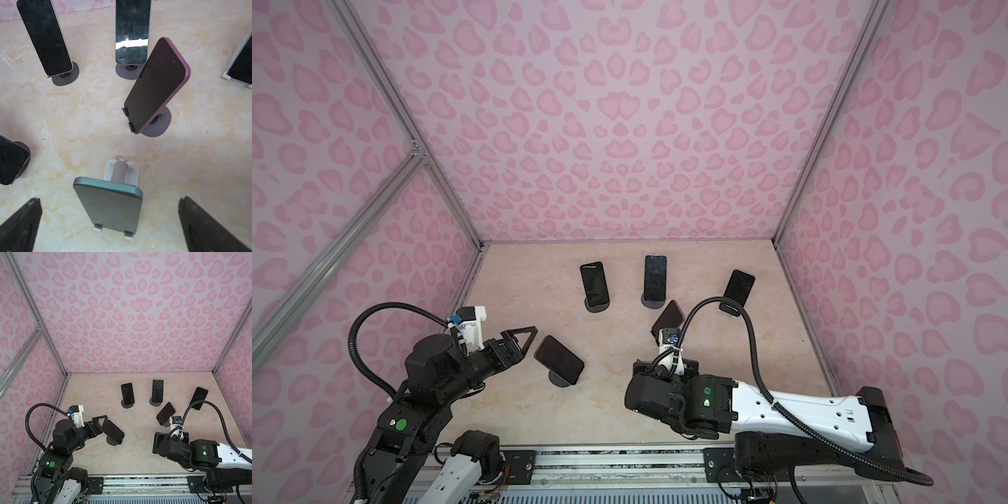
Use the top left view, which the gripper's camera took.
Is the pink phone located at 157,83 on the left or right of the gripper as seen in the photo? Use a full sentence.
Aligning the TCP with the pink phone located at 157,83 requires a shift to the right.
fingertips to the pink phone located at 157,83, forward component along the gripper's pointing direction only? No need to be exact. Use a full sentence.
Only counting the approach direction, the pink phone located at 157,83 is forward of the fingertip plane by 15 centimetres.
